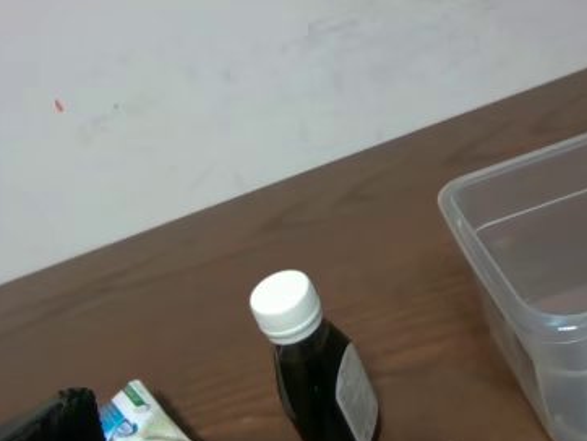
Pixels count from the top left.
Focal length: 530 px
For grasp planning, which is the physically smaller object: the dark bottle or the white cap @ (286, 299)?
=> The white cap
From what you can see on screen, is the white cap @ (286, 299) up or down from the dark bottle?
=> Up
